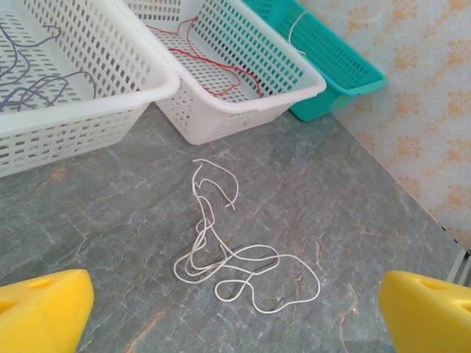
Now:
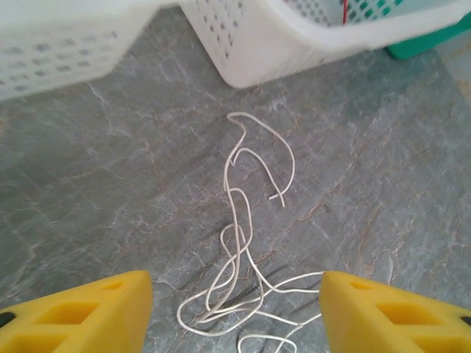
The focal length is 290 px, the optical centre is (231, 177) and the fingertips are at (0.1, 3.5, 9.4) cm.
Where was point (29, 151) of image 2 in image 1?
[78, 185]
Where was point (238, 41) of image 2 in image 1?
[192, 118]
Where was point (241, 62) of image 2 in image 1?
[195, 130]
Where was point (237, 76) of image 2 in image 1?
[194, 138]
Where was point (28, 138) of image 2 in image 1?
[77, 178]
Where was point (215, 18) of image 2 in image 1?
[178, 108]
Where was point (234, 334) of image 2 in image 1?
[212, 284]
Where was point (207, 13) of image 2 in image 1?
[173, 106]
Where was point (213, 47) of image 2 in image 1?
[178, 123]
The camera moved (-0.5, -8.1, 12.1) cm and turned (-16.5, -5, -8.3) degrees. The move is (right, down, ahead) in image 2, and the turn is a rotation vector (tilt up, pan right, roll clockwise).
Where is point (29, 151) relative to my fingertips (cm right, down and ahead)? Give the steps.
Same point in image 1: (78, 185)
Lens distortion: small
Corrected for the turn = (78, 185) rotated by (16.5, 5, 8.3) degrees = (110, 81)
Disparity in x = 110 - 29 = 81 px
Pixels from centre = 110 - 231 = -121 px
Depth = (focal length × move right - pixels from centre × move ahead) / disparity = (290 × (-0.5) - (-121) × 12.1) / 81 = (-145 - (-1464.1)) / 81 = 1319.1 / 81 = 16.3 cm
Right of the camera ≈ -11.5 cm
Down from the camera ≈ -1.4 cm
From the fingertips = (right, down, depth) - fingertips = (-11.5, -1.4, 16.3) - (0.1, 3.5, 9.4) = (-11.6, -4.9, 6.9) cm
Is that point where the fingertips would close? no
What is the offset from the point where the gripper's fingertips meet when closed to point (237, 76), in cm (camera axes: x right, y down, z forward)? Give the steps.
Same point in image 1: (194, 138)
Lens distortion: small
Corrected for the turn = (194, 138) rotated by (16.5, 5, 8.3) degrees = (230, 44)
Disparity in y = 44 - 76 = -32 px
Pixels from centre = 44 - 177 = -133 px
Depth = (focal length × move down - pixels from centre × move ahead) / disparity = (290 × (-8.1) - (-133) × 12.1) / (-32) = (-2349 - (-1609.3)) / (-32) = -739.7 / (-32) = 23.1 cm
Right of the camera = (x - centre x) × depth / focal length = (237 - 231) × 23.1 / 290 = 0.5 cm
Down from the camera = (y - centre y) × depth / focal length = (76 - 177) × 23.1 / 290 = -8.0 cm
From the fingertips = (right, down, depth) - fingertips = (0.5, -8.0, 23.1) - (0.1, 3.5, 9.4) = (0.4, -11.5, 13.7) cm
Is that point where the fingertips would close? no
